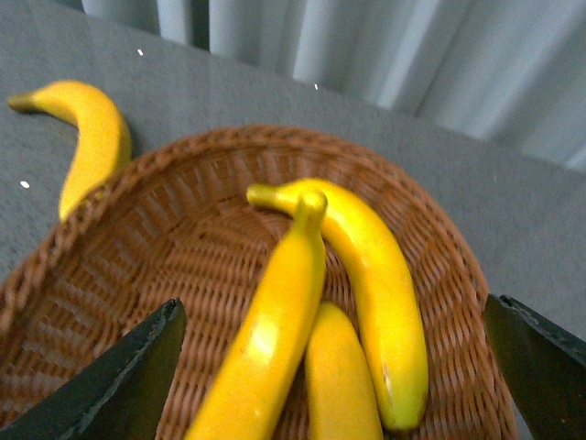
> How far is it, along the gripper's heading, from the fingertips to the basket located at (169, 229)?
That'd be 15.0 cm.
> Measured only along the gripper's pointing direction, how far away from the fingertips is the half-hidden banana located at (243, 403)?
Close to 3.2 cm.
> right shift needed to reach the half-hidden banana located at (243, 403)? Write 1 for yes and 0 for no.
0
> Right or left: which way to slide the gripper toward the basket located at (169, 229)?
Left, I think.
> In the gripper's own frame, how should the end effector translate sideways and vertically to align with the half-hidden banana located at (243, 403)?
Move 3.2 cm left and 9.2 cm down.
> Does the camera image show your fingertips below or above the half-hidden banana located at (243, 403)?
In the camera image, the fingertips are above the half-hidden banana located at (243, 403).
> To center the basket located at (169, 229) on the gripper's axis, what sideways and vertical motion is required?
It's 9.8 cm left and 6.5 cm down.
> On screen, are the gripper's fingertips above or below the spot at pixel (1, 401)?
In the picture, the gripper's fingertips are above the spot at pixel (1, 401).
